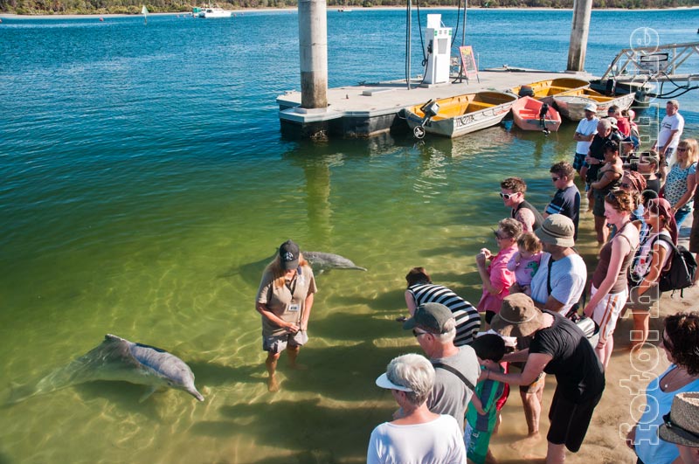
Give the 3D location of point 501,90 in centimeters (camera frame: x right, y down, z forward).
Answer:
(664, -620, 2033)

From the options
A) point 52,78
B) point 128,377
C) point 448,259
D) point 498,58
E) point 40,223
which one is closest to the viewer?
point 128,377

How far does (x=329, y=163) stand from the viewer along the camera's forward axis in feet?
48.6

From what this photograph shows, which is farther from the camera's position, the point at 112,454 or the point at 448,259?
the point at 448,259

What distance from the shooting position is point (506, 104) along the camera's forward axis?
1752 cm

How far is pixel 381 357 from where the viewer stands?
5.86 m

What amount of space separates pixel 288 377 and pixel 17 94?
2699 centimetres

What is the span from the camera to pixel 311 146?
54.3ft

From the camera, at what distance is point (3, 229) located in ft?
33.9

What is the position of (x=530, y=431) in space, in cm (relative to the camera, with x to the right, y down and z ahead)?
(173, 190, 443)

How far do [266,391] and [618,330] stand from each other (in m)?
4.43

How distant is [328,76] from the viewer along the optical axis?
3083cm

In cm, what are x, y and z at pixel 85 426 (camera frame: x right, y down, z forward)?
(-296, 218, 520)

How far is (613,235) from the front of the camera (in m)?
4.44

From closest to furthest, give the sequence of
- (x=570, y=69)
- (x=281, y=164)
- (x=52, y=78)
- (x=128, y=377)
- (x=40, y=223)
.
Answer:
(x=128, y=377)
(x=40, y=223)
(x=281, y=164)
(x=570, y=69)
(x=52, y=78)

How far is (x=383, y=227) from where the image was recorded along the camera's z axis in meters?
9.85

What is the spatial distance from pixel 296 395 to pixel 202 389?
1.18 metres

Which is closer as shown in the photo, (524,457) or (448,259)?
(524,457)

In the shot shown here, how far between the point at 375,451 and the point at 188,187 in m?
11.5

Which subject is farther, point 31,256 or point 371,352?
point 31,256

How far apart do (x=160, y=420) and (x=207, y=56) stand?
4248 cm

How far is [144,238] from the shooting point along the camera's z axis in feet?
32.6

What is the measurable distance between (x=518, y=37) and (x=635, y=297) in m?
59.1
